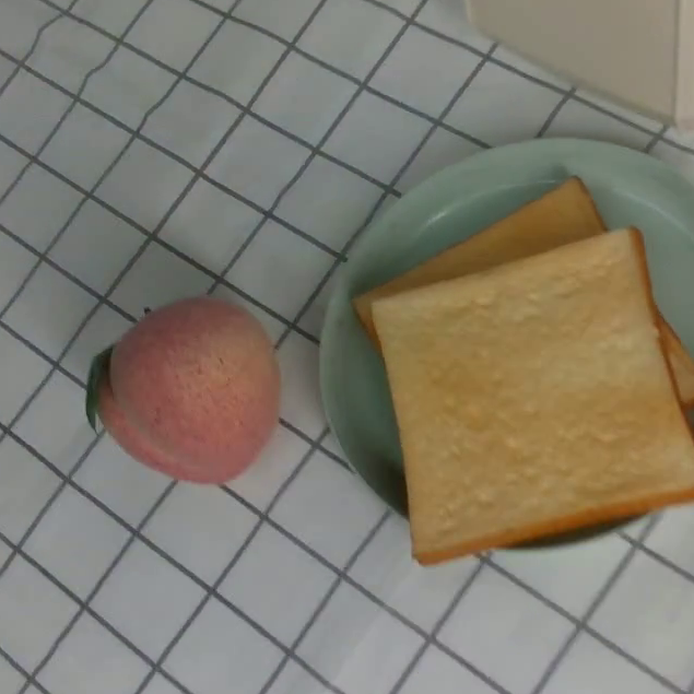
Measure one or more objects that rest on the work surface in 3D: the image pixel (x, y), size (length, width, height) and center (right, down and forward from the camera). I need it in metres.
pink peach: [190, 391], [0.075, 0.061, 0.076], [-0.057, 0.025, 0.432] m

